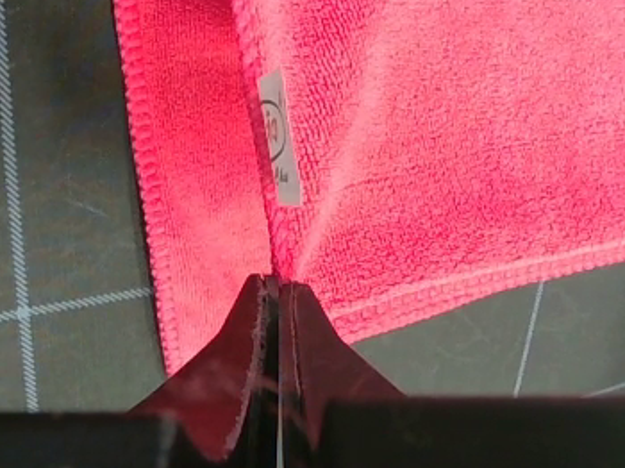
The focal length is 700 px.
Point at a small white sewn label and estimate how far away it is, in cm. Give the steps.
Position in the image: (270, 88)
Edges: (268, 75), (291, 204)
Apparent span = sqrt((291 - 268)^2 + (204 - 75)^2) = 131 px
True span ≈ 2.8 cm
Depth = focal length * true span / apparent span = 700 * 2.8 / 131 = 15.0 cm
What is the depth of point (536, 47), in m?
0.205
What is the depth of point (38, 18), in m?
0.175
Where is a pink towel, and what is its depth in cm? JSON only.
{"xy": [552, 9], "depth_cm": 20.9}
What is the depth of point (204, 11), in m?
0.188
